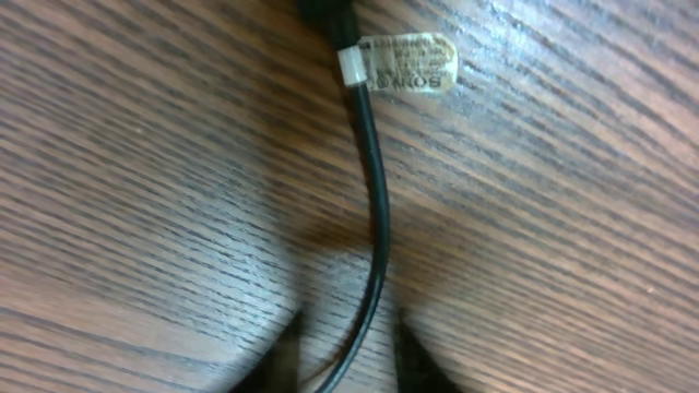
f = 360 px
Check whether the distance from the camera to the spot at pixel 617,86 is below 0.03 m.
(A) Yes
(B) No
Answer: (B)
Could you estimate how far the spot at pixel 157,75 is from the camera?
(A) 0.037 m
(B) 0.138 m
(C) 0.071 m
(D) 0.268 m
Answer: (C)
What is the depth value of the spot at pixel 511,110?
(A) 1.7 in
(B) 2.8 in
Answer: (B)
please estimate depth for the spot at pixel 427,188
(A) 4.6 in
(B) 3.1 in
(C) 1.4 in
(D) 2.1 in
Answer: (B)
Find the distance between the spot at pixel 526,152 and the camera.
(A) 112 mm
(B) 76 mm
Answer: (B)
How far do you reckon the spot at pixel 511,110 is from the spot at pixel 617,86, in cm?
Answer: 2.1 cm
